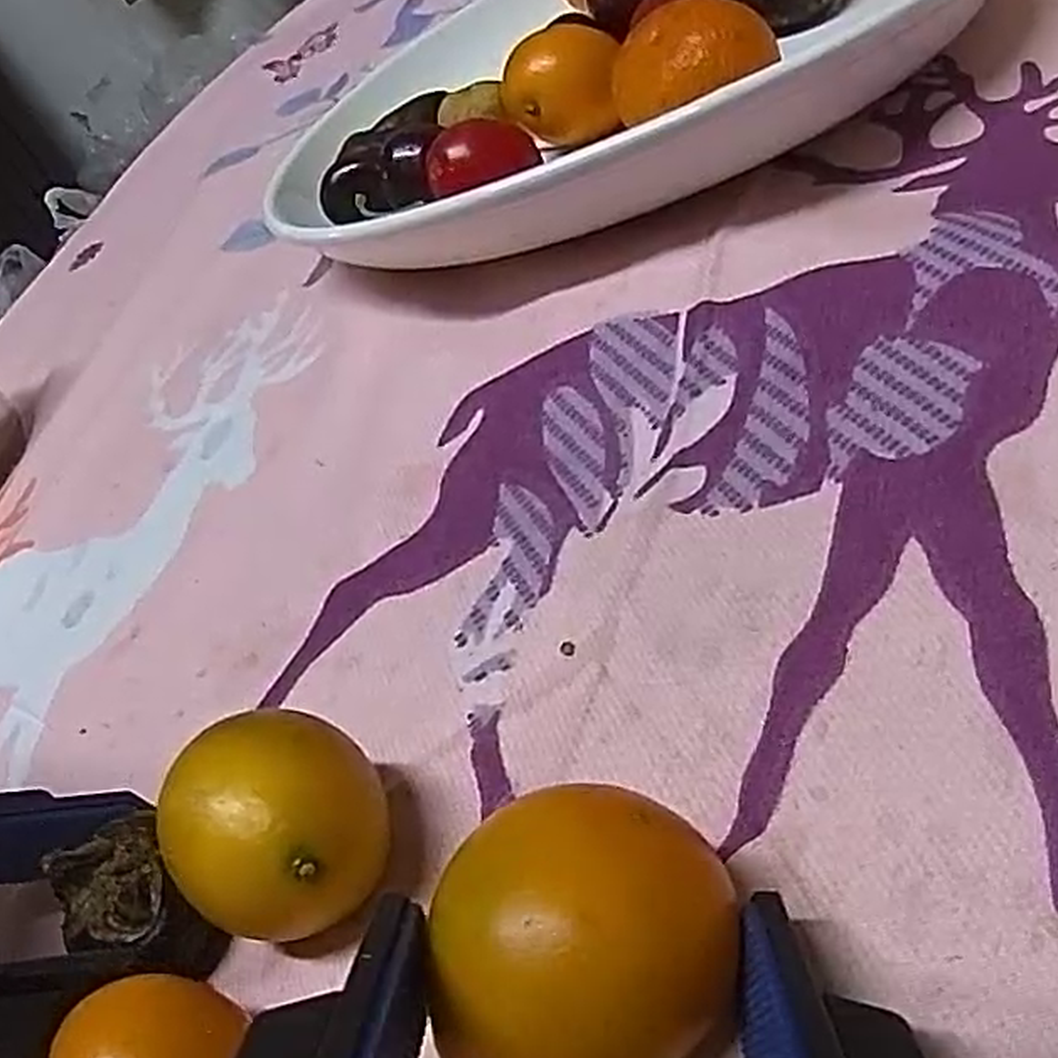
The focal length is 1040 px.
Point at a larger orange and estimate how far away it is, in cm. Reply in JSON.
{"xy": [582, 947], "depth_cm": 10.6}
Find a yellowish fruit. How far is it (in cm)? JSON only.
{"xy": [275, 824], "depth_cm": 14.4}
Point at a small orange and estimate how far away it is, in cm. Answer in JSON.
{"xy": [140, 1057], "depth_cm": 12.8}
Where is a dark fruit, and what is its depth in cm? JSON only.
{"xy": [123, 888], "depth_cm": 16.7}
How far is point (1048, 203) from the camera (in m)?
0.178
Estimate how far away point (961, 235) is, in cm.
18.4
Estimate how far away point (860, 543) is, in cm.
16.0
